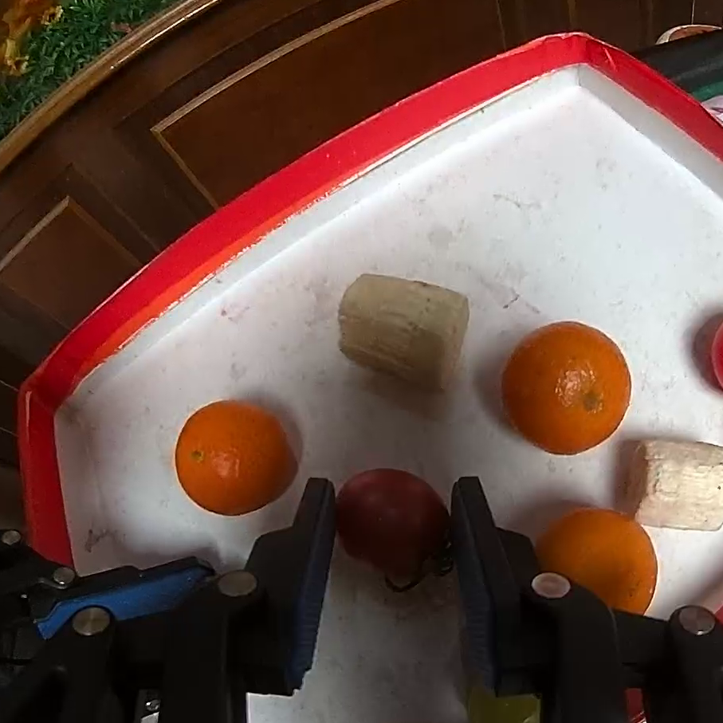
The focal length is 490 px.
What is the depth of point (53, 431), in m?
0.170
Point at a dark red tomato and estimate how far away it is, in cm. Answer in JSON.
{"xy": [391, 520], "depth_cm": 11.0}
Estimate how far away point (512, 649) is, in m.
0.066
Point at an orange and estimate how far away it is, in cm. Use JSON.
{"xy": [233, 456], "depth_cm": 12.6}
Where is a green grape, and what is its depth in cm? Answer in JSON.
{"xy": [503, 719], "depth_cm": 9.2}
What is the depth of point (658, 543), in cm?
11.6
